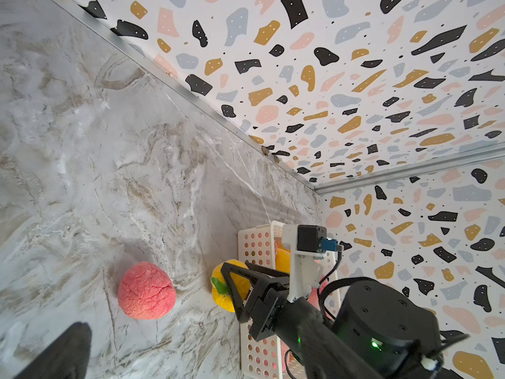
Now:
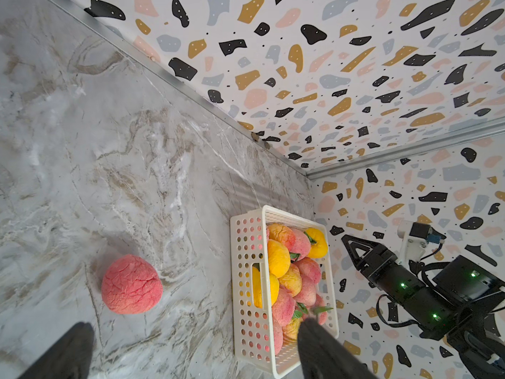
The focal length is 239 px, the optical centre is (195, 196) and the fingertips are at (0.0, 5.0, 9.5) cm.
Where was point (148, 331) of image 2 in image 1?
[159, 338]
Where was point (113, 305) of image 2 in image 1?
[129, 310]
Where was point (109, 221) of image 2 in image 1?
[127, 229]
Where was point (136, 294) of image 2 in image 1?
[152, 300]
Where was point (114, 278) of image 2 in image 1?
[131, 284]
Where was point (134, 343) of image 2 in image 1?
[146, 349]
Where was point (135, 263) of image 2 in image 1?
[151, 270]
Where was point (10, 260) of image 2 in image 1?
[36, 262]
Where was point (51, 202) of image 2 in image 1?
[75, 208]
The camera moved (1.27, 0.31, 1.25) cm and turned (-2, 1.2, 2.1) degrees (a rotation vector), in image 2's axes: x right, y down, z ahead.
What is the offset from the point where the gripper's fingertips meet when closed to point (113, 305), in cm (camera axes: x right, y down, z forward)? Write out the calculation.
Same point in image 1: (129, 310)
Lens distortion: small
Corrected for the turn = (129, 310) rotated by (2, -1.2, -2.1) degrees = (129, 303)
Parallax in x = 129 - 113 = 16 px
Pixels from centre = 129 - 195 = -66 px
Depth = (focal length * move right - pixels from centre * move ahead) / parallax = (239 * 1.27 - (-66) * 1.25) / 16 = (303.53 - (-82.5)) / 16 = 386.03 / 16 = 24.1 cm
Right of the camera ~ -8.3 cm
Down from the camera ~ 10.3 cm
From the fingertips = (right, down, depth) - fingertips = (-8.3, 10.3, 24.1) - (0.0, 5.0, 9.5) = (-8.3, 5.3, 14.6) cm
Between the fingers? no
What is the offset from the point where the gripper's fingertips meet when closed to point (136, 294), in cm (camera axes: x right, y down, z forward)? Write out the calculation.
Same point in image 1: (152, 300)
Lens distortion: small
Corrected for the turn = (152, 300) rotated by (2, -1.2, -2.1) degrees = (151, 292)
Parallax in x = 151 - 136 = 15 px
Pixels from centre = 151 - 195 = -44 px
Depth = (focal length * move right - pixels from centre * move ahead) / parallax = (239 * 1.27 - (-44) * 1.25) / 15 = (303.53 - (-55)) / 15 = 358.53 / 15 = 23.9 cm
Right of the camera ~ -5.9 cm
Down from the camera ~ 9.1 cm
From the fingertips = (right, down, depth) - fingertips = (-5.9, 9.1, 23.9) - (0.0, 5.0, 9.5) = (-5.9, 4.1, 14.4) cm
Between the fingers? no
